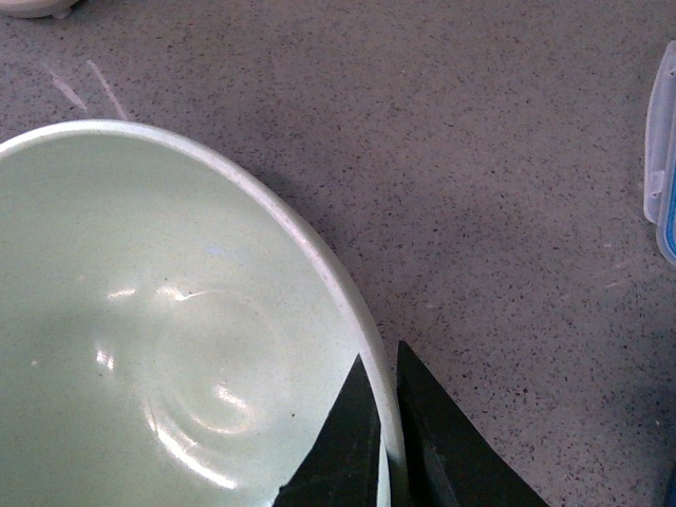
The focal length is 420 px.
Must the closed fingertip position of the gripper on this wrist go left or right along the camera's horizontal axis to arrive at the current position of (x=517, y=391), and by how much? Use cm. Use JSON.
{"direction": "right", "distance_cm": 9.7}

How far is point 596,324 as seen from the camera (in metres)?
0.258

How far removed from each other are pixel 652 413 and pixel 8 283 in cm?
32.0

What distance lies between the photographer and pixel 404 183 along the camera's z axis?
0.276 m

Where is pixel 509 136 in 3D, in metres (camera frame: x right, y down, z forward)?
(0.119, -0.085, 0.290)

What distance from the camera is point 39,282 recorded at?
0.430ft

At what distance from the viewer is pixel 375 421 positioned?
0.236 ft

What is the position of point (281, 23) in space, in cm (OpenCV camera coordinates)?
(-4.2, -17.2, 30.5)

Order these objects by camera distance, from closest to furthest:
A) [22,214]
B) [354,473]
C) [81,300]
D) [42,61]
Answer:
[354,473] → [22,214] → [81,300] → [42,61]

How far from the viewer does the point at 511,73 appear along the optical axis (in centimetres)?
30.5

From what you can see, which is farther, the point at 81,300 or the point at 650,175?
the point at 650,175

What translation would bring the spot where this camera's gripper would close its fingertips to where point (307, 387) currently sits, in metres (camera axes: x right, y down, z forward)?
(-0.017, 0.017, 0.029)

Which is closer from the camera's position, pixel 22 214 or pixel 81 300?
pixel 22 214

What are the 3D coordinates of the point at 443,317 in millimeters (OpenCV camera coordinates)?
(63, 36, 254)

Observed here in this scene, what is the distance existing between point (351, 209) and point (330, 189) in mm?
19

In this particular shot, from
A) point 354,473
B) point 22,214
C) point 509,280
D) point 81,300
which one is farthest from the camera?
point 509,280

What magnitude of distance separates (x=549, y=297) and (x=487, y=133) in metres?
0.118

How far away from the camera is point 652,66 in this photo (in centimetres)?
31.2

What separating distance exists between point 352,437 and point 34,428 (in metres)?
0.123

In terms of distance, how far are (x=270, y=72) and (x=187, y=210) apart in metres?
0.208

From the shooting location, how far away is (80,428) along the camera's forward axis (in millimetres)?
139

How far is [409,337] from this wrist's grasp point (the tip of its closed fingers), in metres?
0.155

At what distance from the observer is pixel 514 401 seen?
0.797ft

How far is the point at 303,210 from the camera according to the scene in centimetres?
26.7

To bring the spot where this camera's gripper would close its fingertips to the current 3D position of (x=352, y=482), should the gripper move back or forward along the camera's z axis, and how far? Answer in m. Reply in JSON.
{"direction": "back", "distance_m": 0.040}

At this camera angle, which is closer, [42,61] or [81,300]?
[81,300]

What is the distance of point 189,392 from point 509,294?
0.648ft
